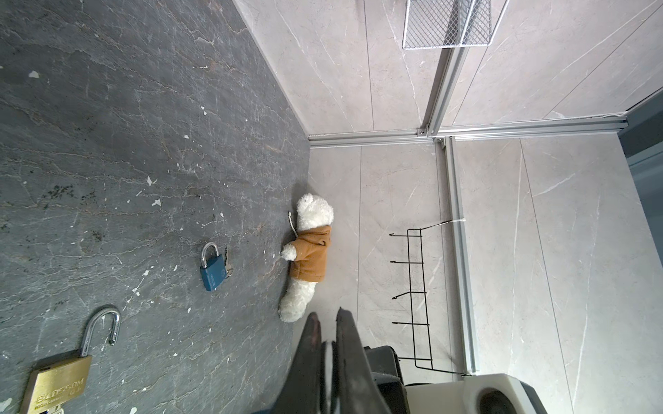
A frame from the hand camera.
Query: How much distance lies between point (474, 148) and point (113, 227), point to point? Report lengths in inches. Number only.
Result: 34.3
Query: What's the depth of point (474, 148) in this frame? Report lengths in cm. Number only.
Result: 74.8
